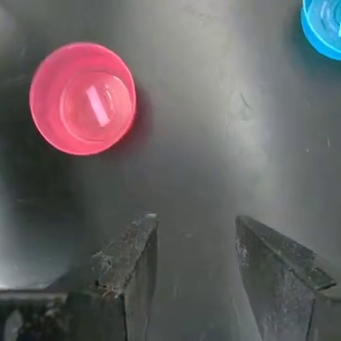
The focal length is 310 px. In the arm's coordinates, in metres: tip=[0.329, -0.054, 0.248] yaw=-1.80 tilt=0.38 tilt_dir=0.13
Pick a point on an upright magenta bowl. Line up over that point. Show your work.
Upright magenta bowl: pixel (83, 98)
Spot straight below the gripper: (209, 190)
Gap right in the picture ≈ -0.148 m
Gap up in the picture ≈ 0.111 m
Picture right, in the arm's axes = (cos(yaw), sin(yaw)) = (cos(-1.80), sin(-1.80)) = (-0.227, -0.974)
Picture up, in the arm's axes = (-sin(yaw), cos(yaw)) = (0.974, -0.227)
Move = gap right × picture right + gap up × picture up = -0.148 × (-0.227, -0.974) + 0.111 × (0.974, -0.227) = (0.142, 0.119) m
Target = tip + move = (0.329, -0.054) + (0.142, 0.119) = (0.471, 0.065) m
Length of the move = √(0.142² + 0.119²) = 0.185 m
Lined up before moving (within 0.02 m)? 0.185 ≥ 0.02, so no
